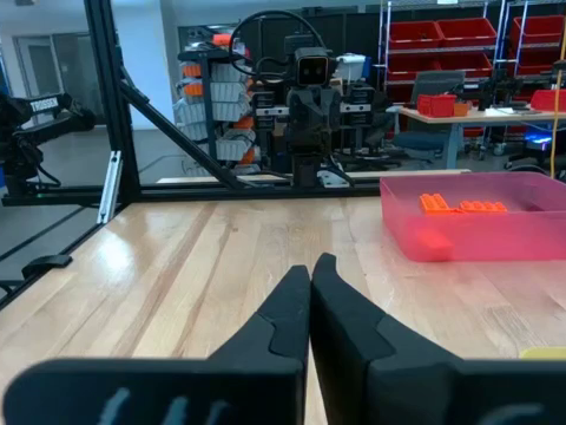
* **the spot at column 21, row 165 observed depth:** 74 centimetres
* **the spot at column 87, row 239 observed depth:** 59 centimetres
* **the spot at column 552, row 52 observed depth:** 363 centimetres
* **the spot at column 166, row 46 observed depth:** 441 centimetres
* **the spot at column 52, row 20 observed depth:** 410 centimetres
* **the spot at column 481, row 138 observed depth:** 388 centimetres
